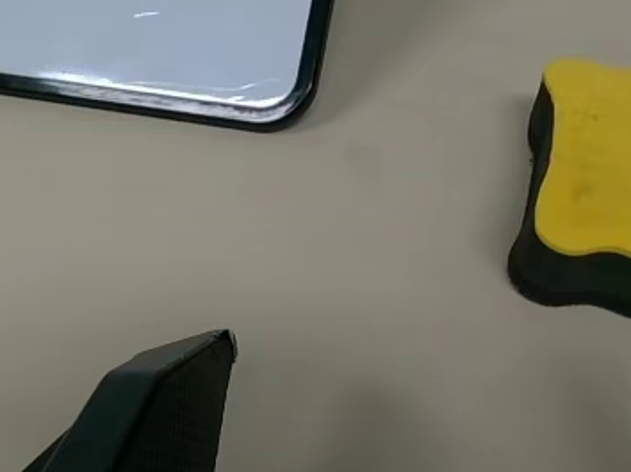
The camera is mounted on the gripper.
### I need to know if pixel (453, 268) is closer than 10 centimeters to the camera. (Y/N)
N

### From the camera, how far is pixel (416, 132), in centimeters?
18.6 centimeters

### Tell me how far into the scene pixel (453, 442) sits, measured from the camera. Measure in centimeters.
13.5 centimeters

### Pixel (155, 367) closer than 20 centimeters to the lens? (Y/N)
Y

### Determine whether pixel (457, 430) or pixel (193, 433) is closer to the camera.
pixel (193, 433)

